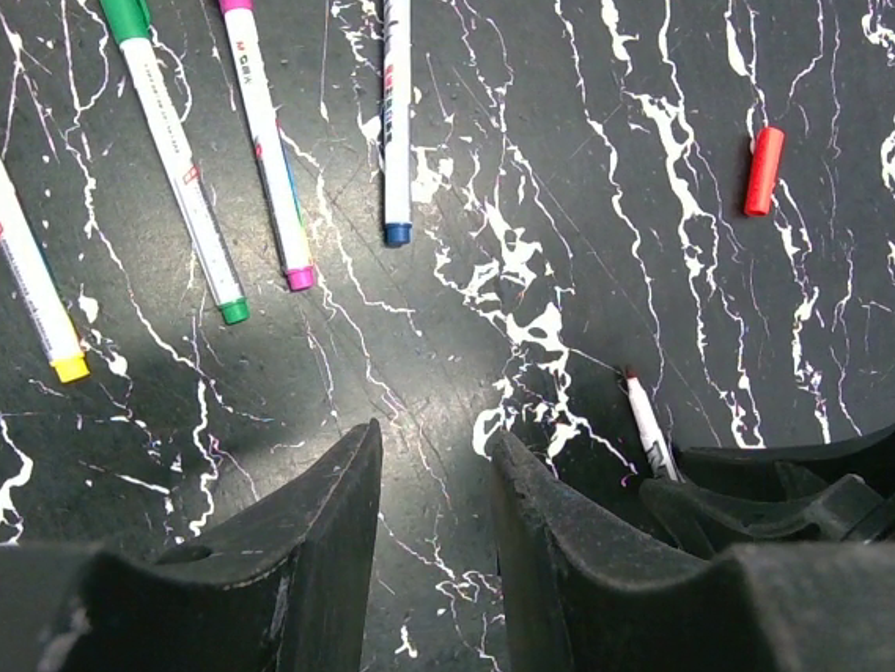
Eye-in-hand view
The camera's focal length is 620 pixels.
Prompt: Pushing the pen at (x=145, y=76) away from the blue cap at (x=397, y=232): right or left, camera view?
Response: left

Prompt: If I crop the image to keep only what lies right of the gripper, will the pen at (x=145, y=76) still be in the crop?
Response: no

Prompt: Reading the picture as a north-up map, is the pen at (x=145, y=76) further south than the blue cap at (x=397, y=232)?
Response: no

